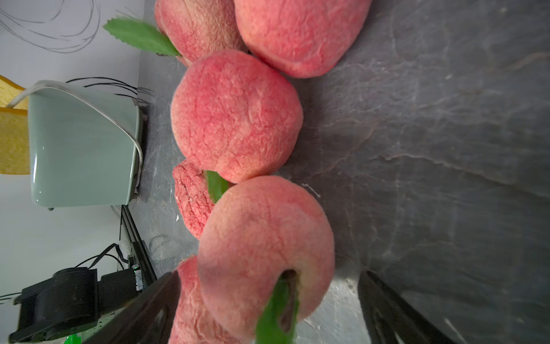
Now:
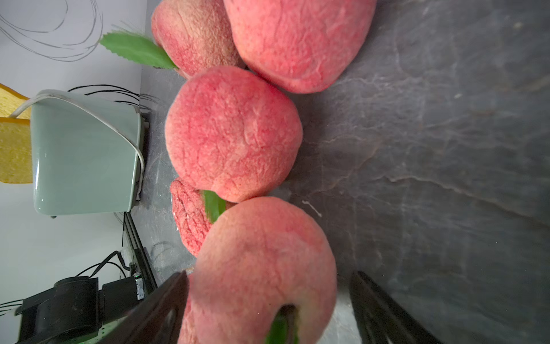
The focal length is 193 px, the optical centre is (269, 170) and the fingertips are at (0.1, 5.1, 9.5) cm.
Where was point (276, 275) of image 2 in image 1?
[279, 241]
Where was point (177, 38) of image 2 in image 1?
[181, 24]
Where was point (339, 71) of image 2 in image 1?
[339, 55]
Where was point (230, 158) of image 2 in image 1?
[235, 137]
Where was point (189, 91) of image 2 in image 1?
[195, 72]
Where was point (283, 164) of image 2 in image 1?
[284, 144]
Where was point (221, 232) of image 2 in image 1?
[226, 205]
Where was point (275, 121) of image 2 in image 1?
[277, 102]
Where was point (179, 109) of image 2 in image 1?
[185, 90]
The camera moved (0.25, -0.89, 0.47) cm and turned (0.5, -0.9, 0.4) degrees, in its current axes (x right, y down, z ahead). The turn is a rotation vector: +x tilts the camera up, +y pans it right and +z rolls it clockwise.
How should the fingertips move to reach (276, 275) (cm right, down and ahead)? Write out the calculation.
Same point in image 1: (279, 241)
Lens distortion: small
Without the rotation = (279, 241) rotated by (-0.5, 0.9, -0.4) degrees = (283, 243)
Shift in y = 243 − 275 = -32 px
Pixels from centre = 243 − 170 = 73 px
Depth = (focal length × move down − pixels from centre × move ahead) ÷ shift = (193 × (-0.89) − 73 × 0.47) ÷ (-32) = (-171.77 − 34.31) ÷ (-32) = -206.08 ÷ (-32) = 6.4 cm
Right of the camera ≈ 0.2 cm
Down from the camera ≈ 3.3 cm
Offset = (right, down, depth) − fingertips = (0.2, 3.3, 6.4) − (0.1, 5.1, 9.5) = (0.1, -1.8, -3.1) cm
Between the fingers? no
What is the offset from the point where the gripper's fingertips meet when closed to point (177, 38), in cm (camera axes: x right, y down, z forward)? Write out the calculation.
Same point in image 1: (181, 24)
Lens distortion: small, but non-square pixels can throw off triangulation
Depth ≈ 12.4 cm
Right of the camera ≈ -5.9 cm
Down from the camera ≈ -8.0 cm
Offset = (right, down, depth) − fingertips = (-5.9, -8.0, 12.4) − (0.1, 5.1, 9.5) = (-6.0, -13.1, 2.9) cm
Between the fingers? no
